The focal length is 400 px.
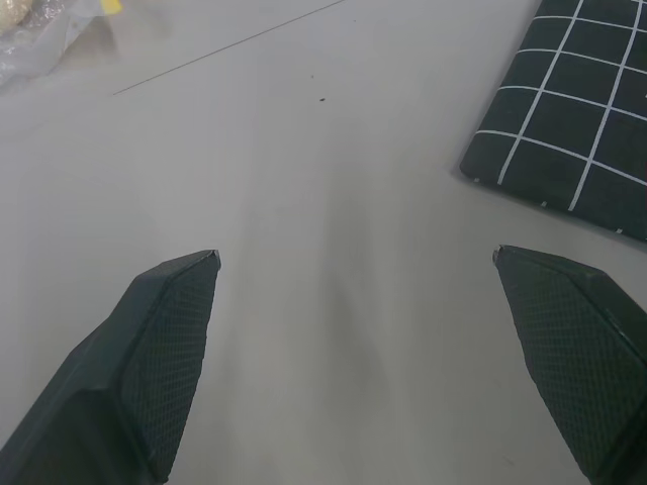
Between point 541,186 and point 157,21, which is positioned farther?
point 157,21

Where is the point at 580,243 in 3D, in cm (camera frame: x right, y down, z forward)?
(12.2, -0.1, 18.5)

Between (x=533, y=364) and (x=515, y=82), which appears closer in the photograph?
(x=533, y=364)

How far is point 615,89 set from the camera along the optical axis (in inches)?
8.45

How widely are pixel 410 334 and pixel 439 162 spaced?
0.333ft

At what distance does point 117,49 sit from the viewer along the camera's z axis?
28.5 centimetres

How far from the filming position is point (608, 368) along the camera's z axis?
0.208 ft

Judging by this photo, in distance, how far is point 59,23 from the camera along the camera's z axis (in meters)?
0.282

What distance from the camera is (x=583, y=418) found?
0.225 ft

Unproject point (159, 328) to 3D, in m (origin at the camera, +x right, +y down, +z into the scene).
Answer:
(-0.027, 0.014, 0.067)

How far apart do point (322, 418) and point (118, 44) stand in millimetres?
297

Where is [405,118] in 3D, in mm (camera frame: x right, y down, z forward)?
(49, -74, 231)

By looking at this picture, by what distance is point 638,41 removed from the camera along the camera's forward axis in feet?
0.766

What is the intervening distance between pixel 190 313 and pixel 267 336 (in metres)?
0.083

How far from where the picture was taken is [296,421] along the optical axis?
141 millimetres

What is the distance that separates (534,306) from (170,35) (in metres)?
0.311

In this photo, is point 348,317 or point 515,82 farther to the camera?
point 515,82

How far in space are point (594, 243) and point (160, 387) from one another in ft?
0.648

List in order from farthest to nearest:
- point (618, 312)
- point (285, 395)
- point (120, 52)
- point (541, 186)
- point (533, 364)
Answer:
point (120, 52), point (541, 186), point (285, 395), point (533, 364), point (618, 312)

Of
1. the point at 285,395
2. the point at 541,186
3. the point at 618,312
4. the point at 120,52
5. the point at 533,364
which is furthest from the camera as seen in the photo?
the point at 120,52

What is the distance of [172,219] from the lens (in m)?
0.196

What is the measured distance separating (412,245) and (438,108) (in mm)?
101

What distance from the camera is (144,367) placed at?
62mm
